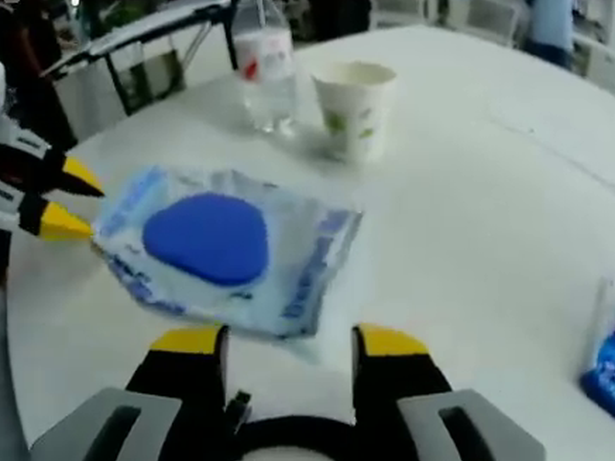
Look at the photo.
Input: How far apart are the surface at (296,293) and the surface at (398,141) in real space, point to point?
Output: 20 centimeters
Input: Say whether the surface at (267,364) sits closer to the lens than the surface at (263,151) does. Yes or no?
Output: yes
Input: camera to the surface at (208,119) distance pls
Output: 37 centimeters
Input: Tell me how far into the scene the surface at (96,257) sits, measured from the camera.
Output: 21 centimeters
